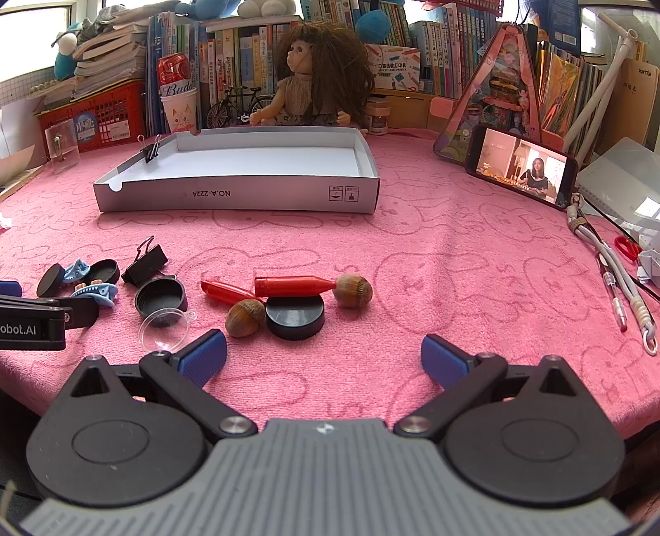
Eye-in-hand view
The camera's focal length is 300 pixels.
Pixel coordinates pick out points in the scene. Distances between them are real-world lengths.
**I'm wondering how far the spot at (93, 86) is from the spot at (406, 115). Roughly is fine. Answer in a sentence.**
A string stretched from the spot at (406, 115) to the spot at (93, 86) would measure 73 centimeters.

**Which is nearer to the camera, would you say: the spot at (352, 324) or the spot at (406, 115)? Answer in a sentence.**
Out of the spot at (352, 324) and the spot at (406, 115), closest to the camera is the spot at (352, 324).

**Farther one, the spot at (93, 86) or the spot at (389, 330)? Answer in a sentence.**
Depth comparison of the spot at (93, 86) and the spot at (389, 330): the farther is the spot at (93, 86).

